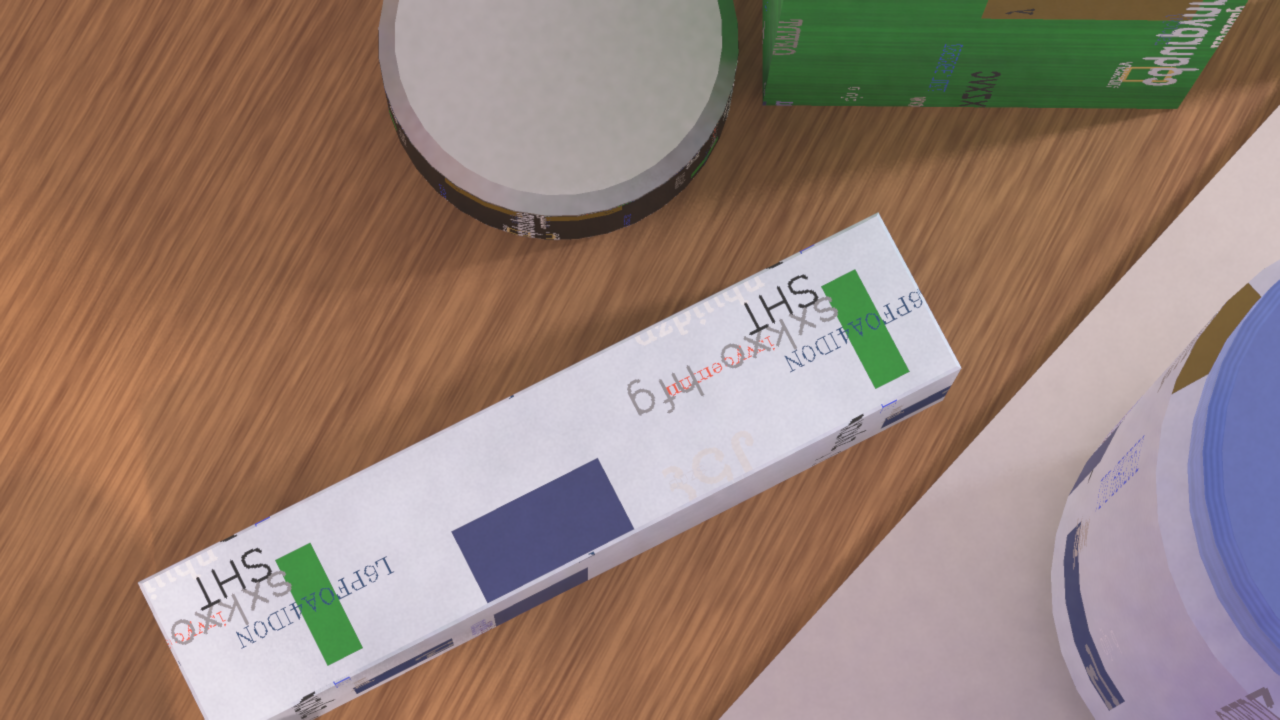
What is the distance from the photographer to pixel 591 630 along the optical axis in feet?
2.829

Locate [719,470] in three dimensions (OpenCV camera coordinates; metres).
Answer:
(0.018, 0.025, 0.824)

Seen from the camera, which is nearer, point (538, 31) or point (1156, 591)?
point (1156, 591)

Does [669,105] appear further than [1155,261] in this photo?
Yes

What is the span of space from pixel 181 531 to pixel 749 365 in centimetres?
14.5

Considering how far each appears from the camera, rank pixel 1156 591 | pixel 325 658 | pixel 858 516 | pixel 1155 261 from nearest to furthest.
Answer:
pixel 1156 591 → pixel 1155 261 → pixel 325 658 → pixel 858 516

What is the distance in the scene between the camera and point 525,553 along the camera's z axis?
2.690 feet

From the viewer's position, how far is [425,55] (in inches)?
33.49

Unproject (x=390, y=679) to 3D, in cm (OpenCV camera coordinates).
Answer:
(-5.9, 7.5, 85.7)

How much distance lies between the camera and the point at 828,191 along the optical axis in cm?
88.2

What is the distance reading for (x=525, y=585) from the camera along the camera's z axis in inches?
32.23

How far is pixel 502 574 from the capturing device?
2.686ft

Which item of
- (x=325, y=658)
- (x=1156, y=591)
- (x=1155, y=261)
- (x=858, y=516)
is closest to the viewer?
(x=1156, y=591)

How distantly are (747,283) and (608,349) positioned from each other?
35 millimetres

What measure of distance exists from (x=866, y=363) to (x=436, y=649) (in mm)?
121

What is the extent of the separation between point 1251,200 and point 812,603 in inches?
12.27

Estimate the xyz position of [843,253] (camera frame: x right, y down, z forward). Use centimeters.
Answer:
(4.7, -2.4, 83.4)

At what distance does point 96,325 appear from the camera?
873mm

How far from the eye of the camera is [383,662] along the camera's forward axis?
0.819 m

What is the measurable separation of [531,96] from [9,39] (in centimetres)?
13.5

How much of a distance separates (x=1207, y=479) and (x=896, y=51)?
412 mm

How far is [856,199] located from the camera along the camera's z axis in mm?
882
